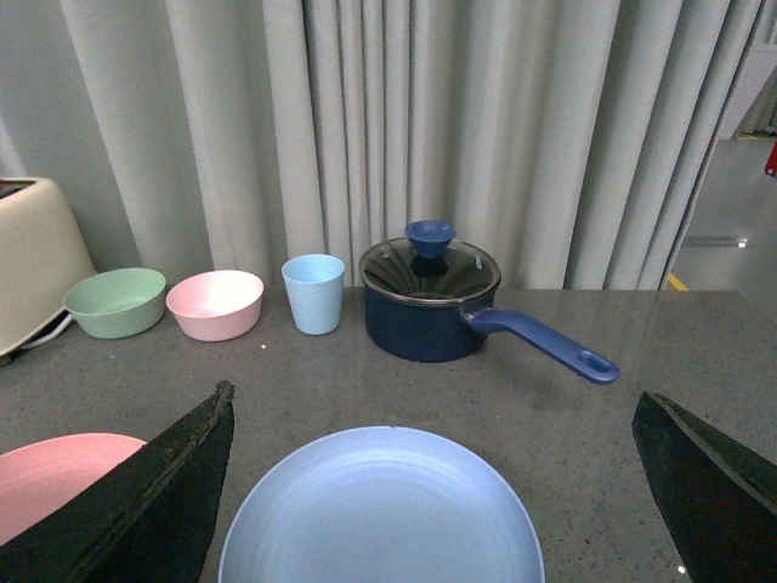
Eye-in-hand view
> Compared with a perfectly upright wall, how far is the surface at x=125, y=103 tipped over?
4 deg.
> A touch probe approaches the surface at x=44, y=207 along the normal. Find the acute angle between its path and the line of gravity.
85 deg.
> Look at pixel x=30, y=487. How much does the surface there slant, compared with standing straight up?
65 deg.
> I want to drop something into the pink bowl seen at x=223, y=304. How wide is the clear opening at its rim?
11 cm.
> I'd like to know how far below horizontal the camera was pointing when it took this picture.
28 deg.
